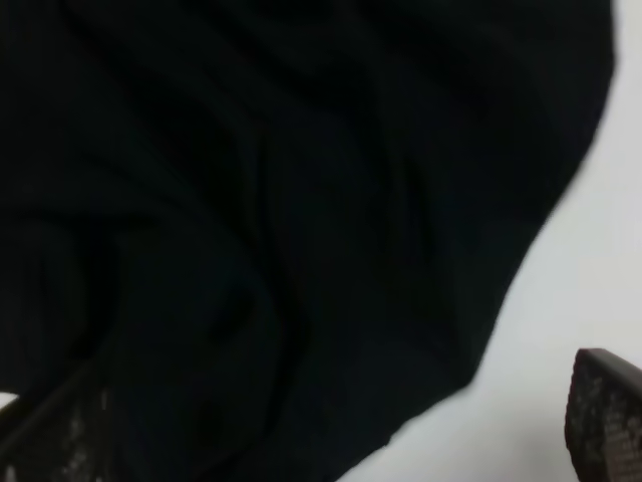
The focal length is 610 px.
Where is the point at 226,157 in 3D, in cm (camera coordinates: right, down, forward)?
(-2.8, -2.5, 18.0)

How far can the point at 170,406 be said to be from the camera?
0.18 metres

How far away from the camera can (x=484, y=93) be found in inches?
7.89

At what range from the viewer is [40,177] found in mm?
174

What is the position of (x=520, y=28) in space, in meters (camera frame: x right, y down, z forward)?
(0.063, -0.068, 0.198)

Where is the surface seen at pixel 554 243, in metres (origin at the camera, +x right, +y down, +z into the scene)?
(0.087, 0.001, 0.232)

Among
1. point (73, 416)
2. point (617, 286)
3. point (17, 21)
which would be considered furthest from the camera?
point (617, 286)

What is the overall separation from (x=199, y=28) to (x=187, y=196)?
2.02 inches

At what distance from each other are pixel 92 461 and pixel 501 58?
164mm

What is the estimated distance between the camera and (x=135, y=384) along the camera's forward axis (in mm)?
182

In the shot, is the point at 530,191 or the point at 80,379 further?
the point at 530,191

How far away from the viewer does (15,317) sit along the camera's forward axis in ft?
0.64

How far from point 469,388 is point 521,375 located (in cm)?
2.1

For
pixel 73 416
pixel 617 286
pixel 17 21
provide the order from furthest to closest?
pixel 617 286, pixel 17 21, pixel 73 416

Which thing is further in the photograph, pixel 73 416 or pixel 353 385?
pixel 353 385

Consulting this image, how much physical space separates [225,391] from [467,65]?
127 mm

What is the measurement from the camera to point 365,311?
20.0 cm

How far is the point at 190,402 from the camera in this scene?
0.18 metres

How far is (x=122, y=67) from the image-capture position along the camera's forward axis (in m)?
0.17

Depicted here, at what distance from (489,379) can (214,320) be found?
4.61 inches

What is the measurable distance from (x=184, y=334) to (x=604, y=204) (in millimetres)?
160

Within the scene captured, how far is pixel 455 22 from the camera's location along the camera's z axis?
0.20 m

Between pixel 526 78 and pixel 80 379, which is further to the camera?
pixel 526 78
